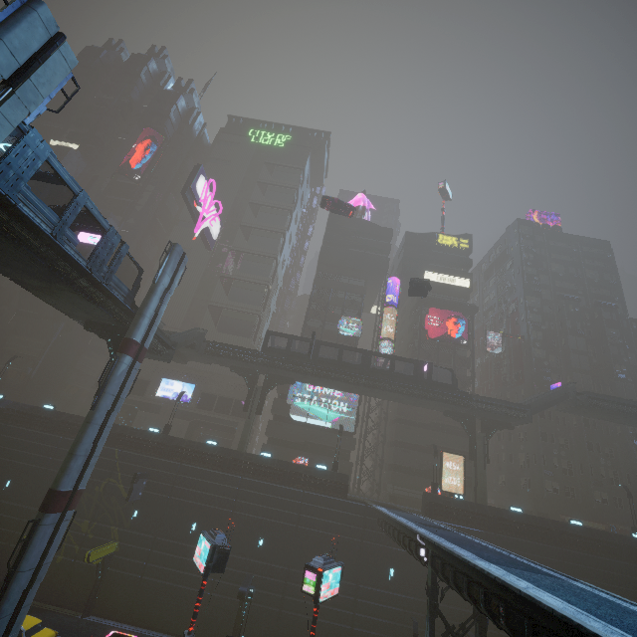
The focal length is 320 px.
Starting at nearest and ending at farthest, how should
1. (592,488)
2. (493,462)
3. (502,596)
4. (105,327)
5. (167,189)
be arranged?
(502,596), (105,327), (592,488), (493,462), (167,189)

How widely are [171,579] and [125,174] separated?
218 ft

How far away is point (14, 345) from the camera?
164 feet

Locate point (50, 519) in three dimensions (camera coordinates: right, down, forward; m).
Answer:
(-14.20, 10.62, 16.86)

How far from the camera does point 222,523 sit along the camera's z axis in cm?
2880

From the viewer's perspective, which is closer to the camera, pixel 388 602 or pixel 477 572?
pixel 477 572

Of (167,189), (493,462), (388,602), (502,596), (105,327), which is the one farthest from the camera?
(167,189)

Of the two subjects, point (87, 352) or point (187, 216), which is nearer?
point (87, 352)

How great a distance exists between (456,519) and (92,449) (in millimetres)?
30785

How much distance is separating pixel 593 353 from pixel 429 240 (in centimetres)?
3098

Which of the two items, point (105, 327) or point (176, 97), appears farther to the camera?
point (176, 97)

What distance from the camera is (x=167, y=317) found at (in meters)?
53.3

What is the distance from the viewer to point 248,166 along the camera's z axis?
6888 cm

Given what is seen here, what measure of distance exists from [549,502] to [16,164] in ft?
191

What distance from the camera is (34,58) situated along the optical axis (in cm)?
1168

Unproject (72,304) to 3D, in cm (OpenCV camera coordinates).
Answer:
(-1554, -91, 2009)

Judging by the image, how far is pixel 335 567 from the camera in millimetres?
18031

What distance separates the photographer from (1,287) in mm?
53156

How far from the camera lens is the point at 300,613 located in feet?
86.4

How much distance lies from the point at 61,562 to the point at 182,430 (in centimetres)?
1953

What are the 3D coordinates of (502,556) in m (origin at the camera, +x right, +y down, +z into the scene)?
(8.15, 10.58, 14.13)

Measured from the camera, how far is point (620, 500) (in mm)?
41062

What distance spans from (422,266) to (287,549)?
4433 cm
